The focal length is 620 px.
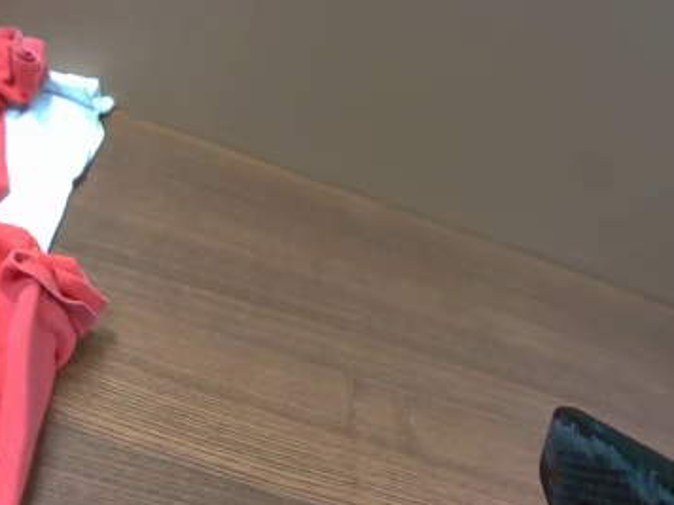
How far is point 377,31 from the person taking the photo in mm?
547

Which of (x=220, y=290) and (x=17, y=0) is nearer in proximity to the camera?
(x=220, y=290)

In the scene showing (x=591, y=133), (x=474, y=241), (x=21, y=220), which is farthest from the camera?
(x=474, y=241)

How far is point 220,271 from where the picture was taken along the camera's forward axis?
432 millimetres

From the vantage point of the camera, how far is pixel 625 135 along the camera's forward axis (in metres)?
0.608

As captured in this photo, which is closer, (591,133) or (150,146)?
(150,146)

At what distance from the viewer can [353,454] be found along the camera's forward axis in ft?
1.126

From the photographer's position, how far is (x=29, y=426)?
245 millimetres

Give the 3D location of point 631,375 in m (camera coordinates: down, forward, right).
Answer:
(0.101, 0.548, 0.240)

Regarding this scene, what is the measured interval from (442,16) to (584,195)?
23.8cm

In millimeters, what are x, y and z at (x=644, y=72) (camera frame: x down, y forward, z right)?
(-159, 573, 268)

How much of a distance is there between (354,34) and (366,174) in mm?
142

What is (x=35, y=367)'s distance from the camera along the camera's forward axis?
26.0 cm

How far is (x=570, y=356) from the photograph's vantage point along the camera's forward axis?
0.530 meters

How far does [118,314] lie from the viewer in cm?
35.3

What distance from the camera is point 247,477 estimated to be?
0.301 metres

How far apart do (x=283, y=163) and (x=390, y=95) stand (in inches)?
4.94

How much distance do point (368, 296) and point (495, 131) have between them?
0.230m

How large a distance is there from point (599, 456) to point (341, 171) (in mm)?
551

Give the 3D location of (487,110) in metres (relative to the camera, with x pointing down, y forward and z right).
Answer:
(-0.133, 0.592, 0.138)

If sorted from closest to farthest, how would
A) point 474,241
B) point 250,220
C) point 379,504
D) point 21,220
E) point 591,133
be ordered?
point 379,504, point 21,220, point 250,220, point 591,133, point 474,241

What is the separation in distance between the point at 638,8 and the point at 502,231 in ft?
0.780

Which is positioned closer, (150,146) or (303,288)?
(303,288)
